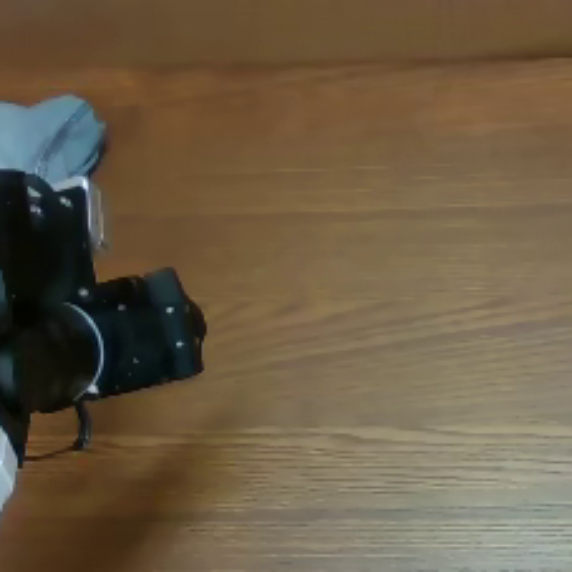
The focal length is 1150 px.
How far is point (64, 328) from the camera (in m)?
0.642
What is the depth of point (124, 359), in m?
0.692
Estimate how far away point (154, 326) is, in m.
0.706
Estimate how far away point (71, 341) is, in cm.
64.4
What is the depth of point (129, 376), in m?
0.693
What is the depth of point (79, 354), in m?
0.649
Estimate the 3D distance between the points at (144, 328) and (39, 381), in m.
0.127
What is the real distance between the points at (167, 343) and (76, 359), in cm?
7.1
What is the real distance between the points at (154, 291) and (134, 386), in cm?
6.2
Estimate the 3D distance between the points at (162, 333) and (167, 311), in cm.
1.4
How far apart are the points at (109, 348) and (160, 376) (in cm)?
3.3
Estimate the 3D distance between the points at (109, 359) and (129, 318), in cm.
2.7
